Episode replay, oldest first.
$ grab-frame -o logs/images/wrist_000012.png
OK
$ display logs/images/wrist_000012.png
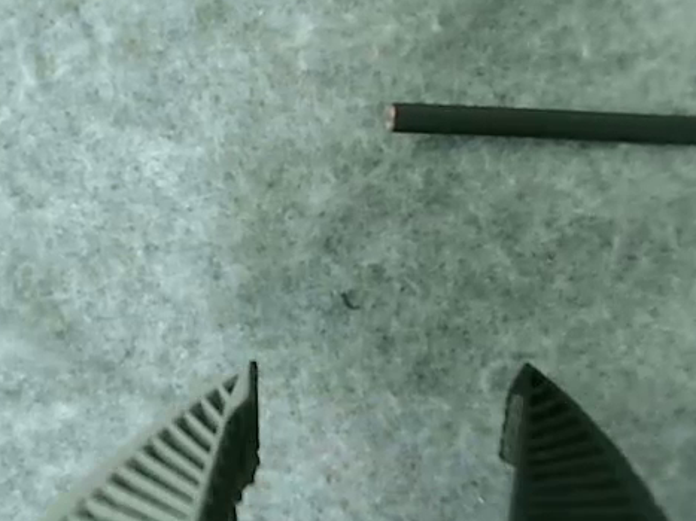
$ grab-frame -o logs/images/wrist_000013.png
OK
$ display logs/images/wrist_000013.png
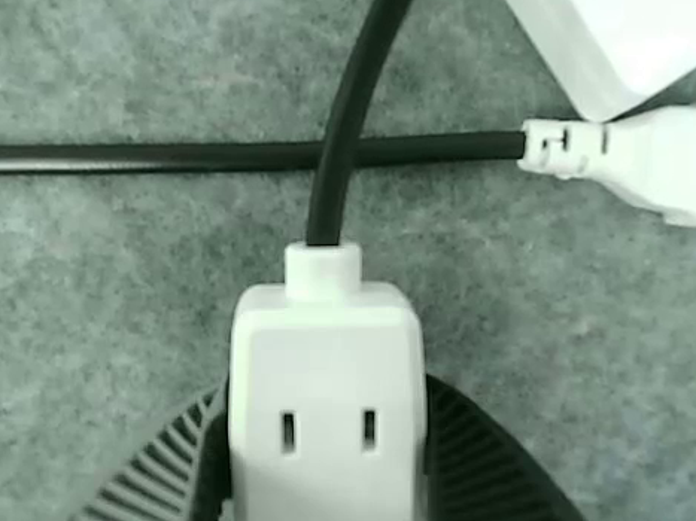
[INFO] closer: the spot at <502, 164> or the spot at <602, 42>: The spot at <602, 42>
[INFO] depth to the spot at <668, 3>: 4.4 inches
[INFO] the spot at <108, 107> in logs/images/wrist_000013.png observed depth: 4.7 inches
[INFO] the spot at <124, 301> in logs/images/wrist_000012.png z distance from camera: 5.3 inches
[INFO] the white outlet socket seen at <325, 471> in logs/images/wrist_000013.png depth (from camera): 4.0 inches
